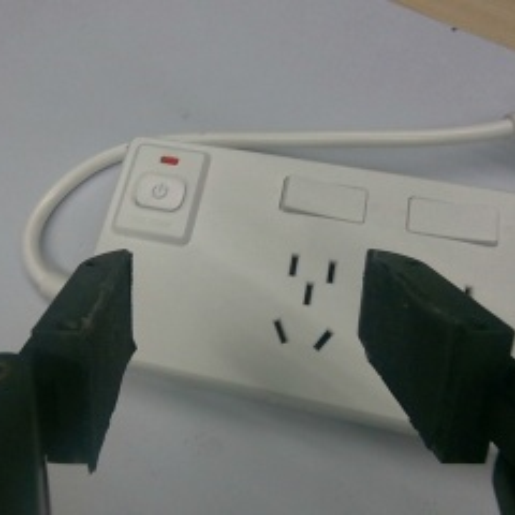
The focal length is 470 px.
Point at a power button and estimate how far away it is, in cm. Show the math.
Position in the image: (159, 187)
Endpoints: (138, 188), (183, 196)
Size in pixels = sqrt((183 - 138)^2 + (196 - 188)^2) = 46 px
Physical size: about 1.7 cm
Depth = focal length * physical size / size in pixels = 470 * 1.7 / 46 = 17.4 cm
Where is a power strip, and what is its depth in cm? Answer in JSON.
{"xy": [247, 228], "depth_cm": 16.5}
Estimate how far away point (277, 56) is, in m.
0.223
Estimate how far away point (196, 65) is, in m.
0.225
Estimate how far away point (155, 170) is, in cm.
17.5
